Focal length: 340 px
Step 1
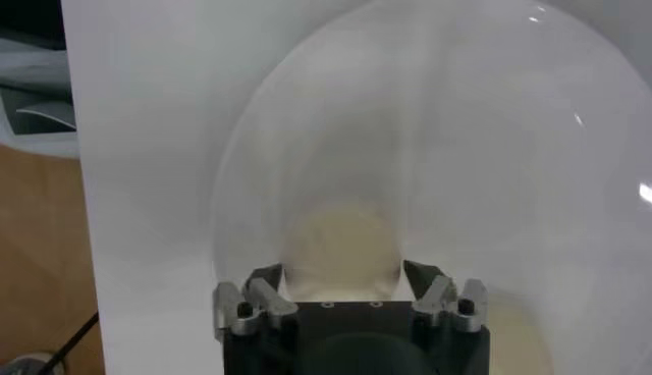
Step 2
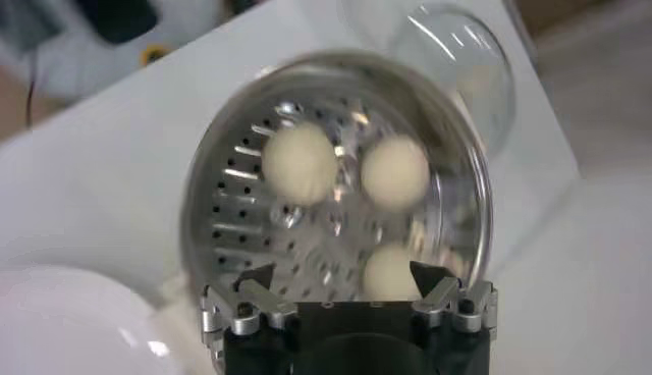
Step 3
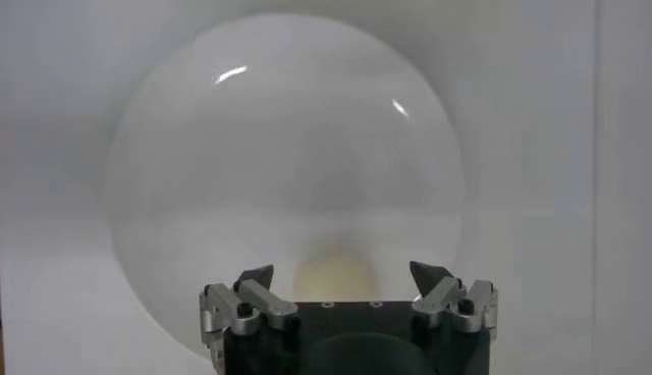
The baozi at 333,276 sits 0.32m from the camera.
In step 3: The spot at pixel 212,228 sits 0.30m from the camera.
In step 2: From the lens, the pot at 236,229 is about 0.32m away.
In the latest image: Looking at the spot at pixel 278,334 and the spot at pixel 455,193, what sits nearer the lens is the spot at pixel 278,334.
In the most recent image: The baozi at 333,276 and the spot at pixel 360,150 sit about 0.12m from each other.
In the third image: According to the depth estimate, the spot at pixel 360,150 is 0.32m from the camera.
